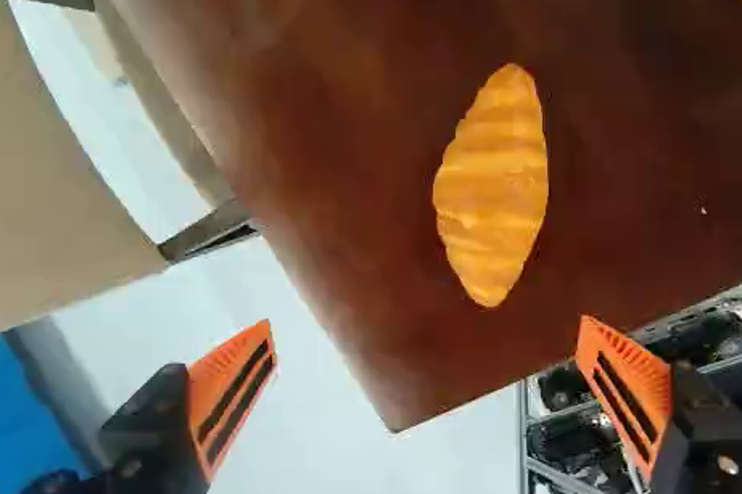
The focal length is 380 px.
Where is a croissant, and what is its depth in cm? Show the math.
Pixel: (494, 189)
Edges: (490, 76), (490, 308)
Size in the image = 308 − 76 = 232 px
Physical size ≈ 13.9 cm
Depth = focal length × physical size / size in the image = 380 × 13.9 / 232 = 22.8 cm
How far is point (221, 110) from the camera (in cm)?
28.8
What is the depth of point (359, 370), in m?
0.31
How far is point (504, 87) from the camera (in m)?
0.21
